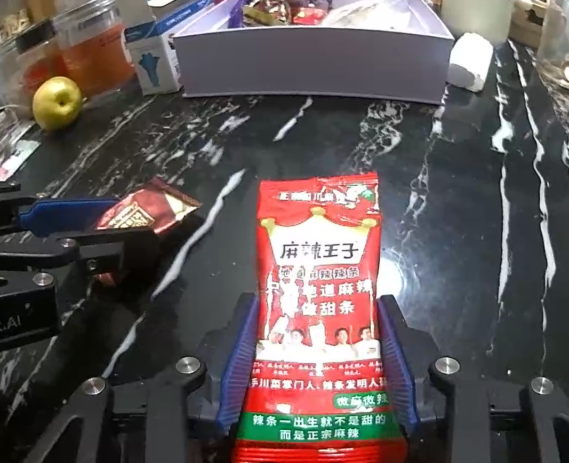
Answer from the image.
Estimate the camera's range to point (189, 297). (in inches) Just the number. 5.7
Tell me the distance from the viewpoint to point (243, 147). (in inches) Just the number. 8.2
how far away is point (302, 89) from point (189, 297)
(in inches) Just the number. 7.1
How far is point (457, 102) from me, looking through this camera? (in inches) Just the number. 9.0
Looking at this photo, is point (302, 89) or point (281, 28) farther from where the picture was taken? point (302, 89)
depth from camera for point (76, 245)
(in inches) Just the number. 4.0
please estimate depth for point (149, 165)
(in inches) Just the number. 8.2
